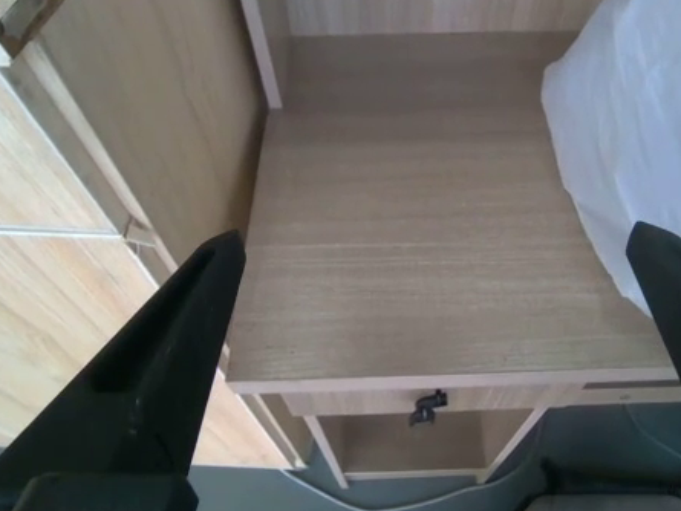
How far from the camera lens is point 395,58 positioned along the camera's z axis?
23.94 inches

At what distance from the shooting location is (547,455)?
97.4 centimetres

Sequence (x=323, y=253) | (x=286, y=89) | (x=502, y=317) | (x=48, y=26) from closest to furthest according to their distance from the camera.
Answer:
(x=48, y=26)
(x=502, y=317)
(x=323, y=253)
(x=286, y=89)

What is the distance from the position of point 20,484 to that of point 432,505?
999 mm

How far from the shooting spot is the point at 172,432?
91 mm

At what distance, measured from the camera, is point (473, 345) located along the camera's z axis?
39.3 centimetres

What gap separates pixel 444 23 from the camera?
622 mm

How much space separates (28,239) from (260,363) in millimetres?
179

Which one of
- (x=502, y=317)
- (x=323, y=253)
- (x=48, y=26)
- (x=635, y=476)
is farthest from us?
(x=635, y=476)

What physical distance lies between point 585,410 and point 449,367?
80.0 cm

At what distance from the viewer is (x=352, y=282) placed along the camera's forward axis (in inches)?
17.03

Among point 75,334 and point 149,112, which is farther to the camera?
point 75,334

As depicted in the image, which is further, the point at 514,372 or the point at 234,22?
the point at 234,22

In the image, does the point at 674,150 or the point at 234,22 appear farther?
the point at 234,22

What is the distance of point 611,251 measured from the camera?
40.5cm

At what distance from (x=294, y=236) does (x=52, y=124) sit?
0.223 meters

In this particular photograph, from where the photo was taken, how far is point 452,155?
20.18 inches

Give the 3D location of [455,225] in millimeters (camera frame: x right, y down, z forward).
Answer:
(104, -27, 460)

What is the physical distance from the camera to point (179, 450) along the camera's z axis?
0.313 feet

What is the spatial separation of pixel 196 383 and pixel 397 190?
40.4 centimetres

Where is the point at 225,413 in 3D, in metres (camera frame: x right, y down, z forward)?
(-0.150, 0.208, 0.671)

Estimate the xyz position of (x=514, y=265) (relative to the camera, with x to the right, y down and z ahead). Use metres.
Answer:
(0.151, 0.009, 0.432)

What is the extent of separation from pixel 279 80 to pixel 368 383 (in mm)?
343
